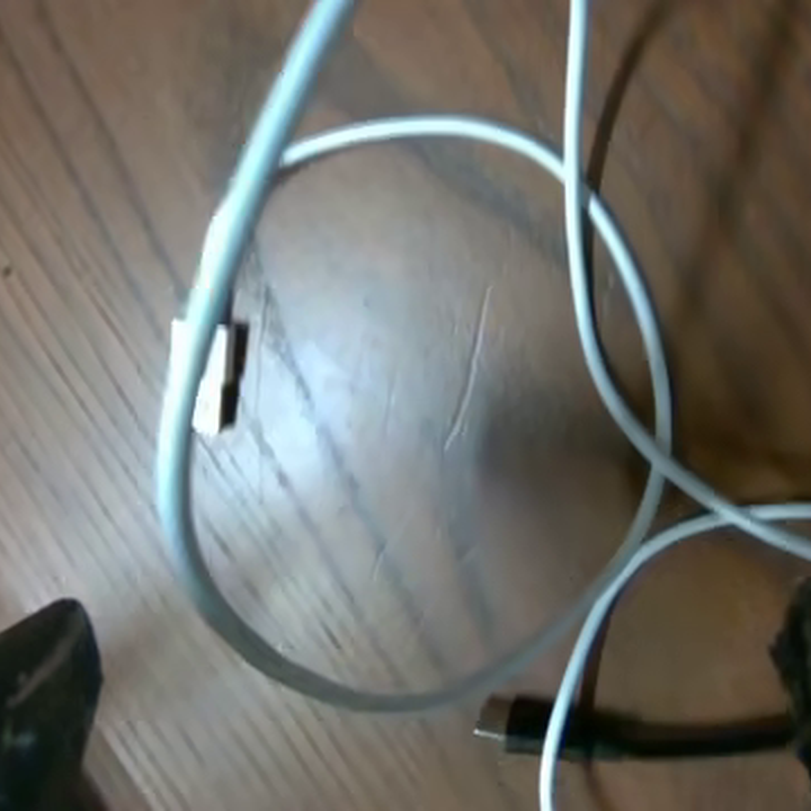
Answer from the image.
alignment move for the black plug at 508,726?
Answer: 2.0 cm right / 6.6 cm down
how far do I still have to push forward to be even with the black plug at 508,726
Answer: around 5.0 cm
